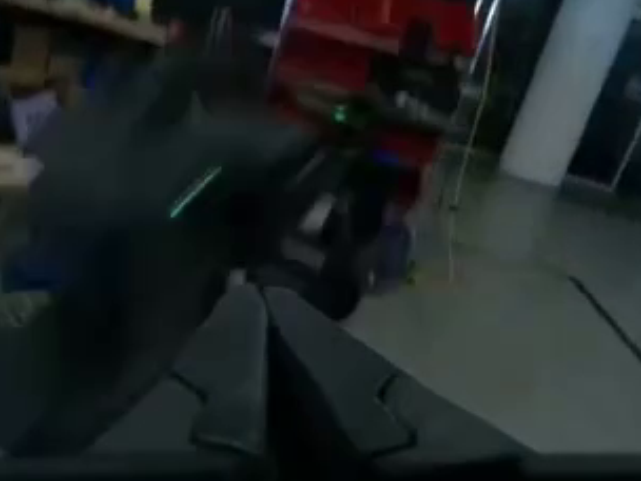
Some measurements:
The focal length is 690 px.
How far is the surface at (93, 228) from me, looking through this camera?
0.22 m
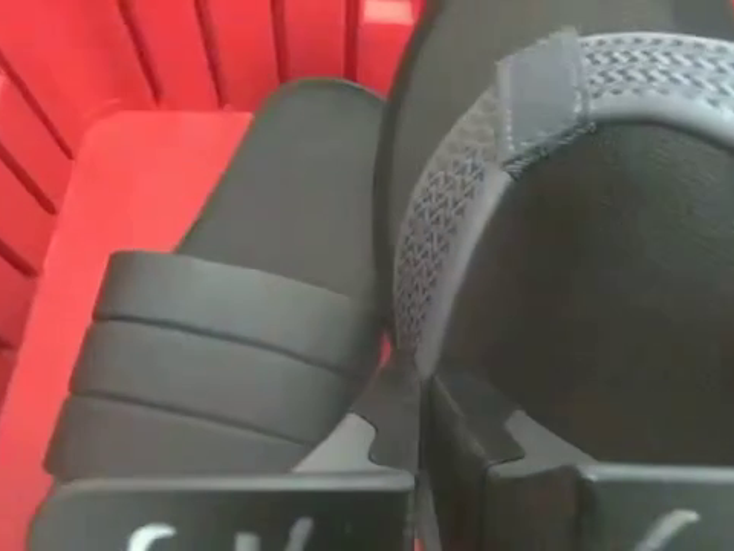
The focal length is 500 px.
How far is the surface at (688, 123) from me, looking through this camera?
0.08 m
